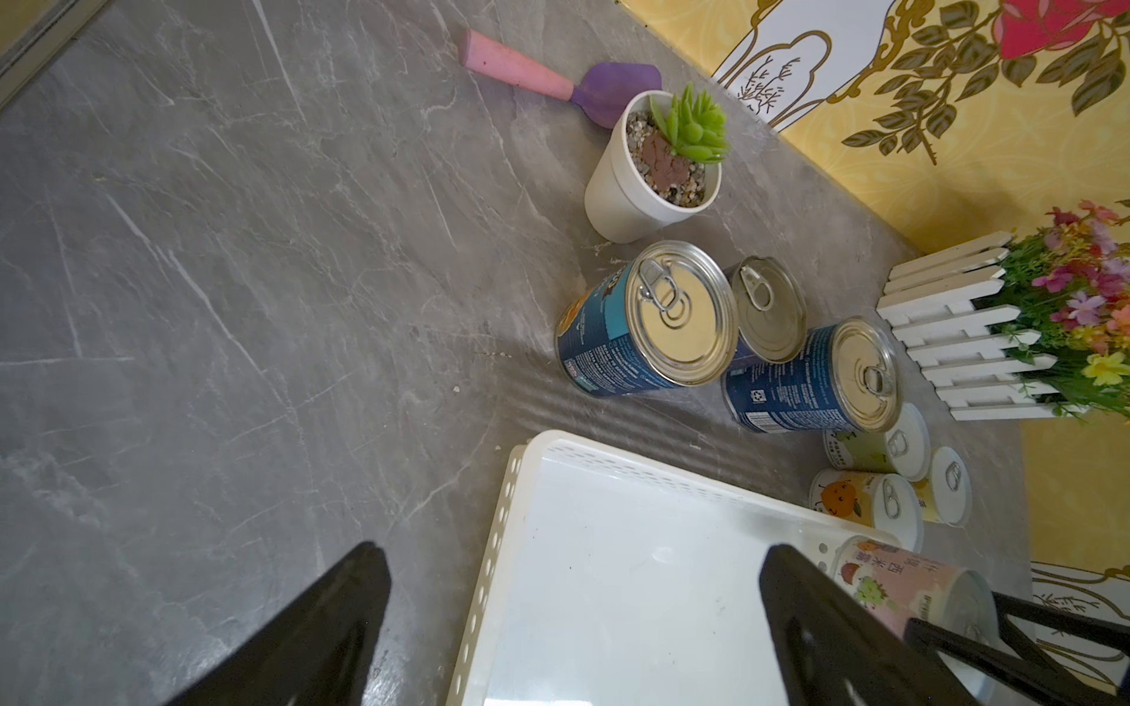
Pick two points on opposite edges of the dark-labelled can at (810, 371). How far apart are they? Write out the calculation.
Actual size ≈ 7.4 cm
Edges: (810, 331), (811, 429)
Size in pixels = √((811 - 810)² + (429 - 331)²) = 98 px
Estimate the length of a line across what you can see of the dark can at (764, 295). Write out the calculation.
Actual size ≈ 7.0 cm
Edges: (763, 257), (768, 361)
Size in pixels = √((768 - 763)² + (361 - 257)²) = 104 px
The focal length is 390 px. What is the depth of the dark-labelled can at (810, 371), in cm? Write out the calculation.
Distance = focal length × actual size / size in pixels = 390 × 7.4 / 98 = 29.4 cm
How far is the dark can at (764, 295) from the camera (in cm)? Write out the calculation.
Distance = focal length × actual size / size in pixels = 390 × 7.0 / 104 = 26.2 cm
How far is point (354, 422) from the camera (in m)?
0.25
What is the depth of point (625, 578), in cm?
30.9
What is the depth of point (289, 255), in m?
0.26
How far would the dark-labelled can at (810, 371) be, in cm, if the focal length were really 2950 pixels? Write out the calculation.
Distance = focal length × actual size / size in pixels = 2950 × 7.4 / 98 = 222.8 cm
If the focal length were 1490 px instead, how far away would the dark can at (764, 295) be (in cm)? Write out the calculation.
Distance = focal length × actual size / size in pixels = 1490 × 7.0 / 104 = 100.3 cm
